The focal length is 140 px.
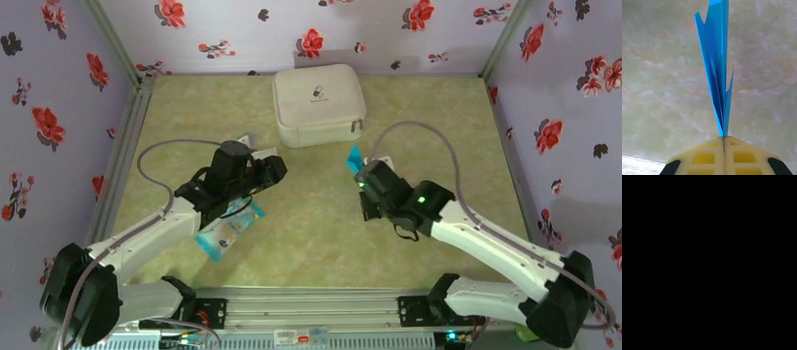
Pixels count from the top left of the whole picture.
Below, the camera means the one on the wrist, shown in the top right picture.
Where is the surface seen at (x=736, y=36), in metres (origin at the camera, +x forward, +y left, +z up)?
(0.269, -0.052, 0.098)

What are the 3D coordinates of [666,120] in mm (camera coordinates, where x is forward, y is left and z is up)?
(244, 71, -56)

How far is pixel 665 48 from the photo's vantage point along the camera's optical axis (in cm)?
26.8

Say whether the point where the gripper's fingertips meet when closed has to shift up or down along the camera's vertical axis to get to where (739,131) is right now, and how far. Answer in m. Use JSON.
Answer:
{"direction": "down", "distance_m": 0.038}

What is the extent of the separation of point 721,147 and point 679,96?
18.6 centimetres

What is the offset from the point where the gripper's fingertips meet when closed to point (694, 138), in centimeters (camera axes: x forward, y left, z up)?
(14.4, 3.4, -4.9)

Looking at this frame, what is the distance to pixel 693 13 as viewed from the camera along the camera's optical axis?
280 mm

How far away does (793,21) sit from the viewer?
0.895 feet

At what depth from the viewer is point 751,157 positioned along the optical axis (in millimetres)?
70

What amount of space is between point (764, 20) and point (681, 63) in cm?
18.3

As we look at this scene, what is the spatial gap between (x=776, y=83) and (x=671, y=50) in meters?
0.20

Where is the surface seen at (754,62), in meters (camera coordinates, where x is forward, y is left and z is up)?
(0.259, -0.083, 0.047)

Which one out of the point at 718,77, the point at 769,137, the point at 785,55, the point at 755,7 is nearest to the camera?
the point at 718,77

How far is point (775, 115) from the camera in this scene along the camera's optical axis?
24.0cm

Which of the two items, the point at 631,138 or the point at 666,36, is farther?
the point at 666,36

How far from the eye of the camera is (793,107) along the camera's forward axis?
24.2 cm

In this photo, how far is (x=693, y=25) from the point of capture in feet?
0.90

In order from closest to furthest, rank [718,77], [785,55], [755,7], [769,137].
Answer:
[718,77] → [769,137] → [785,55] → [755,7]

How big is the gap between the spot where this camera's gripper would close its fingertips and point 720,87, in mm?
39

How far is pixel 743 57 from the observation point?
0.856 ft

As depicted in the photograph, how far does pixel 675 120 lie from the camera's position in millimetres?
243

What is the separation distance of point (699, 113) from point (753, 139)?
0.10 meters

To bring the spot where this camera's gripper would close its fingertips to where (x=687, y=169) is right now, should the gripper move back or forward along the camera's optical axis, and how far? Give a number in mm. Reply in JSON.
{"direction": "back", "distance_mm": 33}

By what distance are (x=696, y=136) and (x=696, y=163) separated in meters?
0.17

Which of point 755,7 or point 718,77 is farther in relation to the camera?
point 755,7

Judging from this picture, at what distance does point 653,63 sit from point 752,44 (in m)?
0.19

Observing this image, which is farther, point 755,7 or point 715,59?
point 755,7
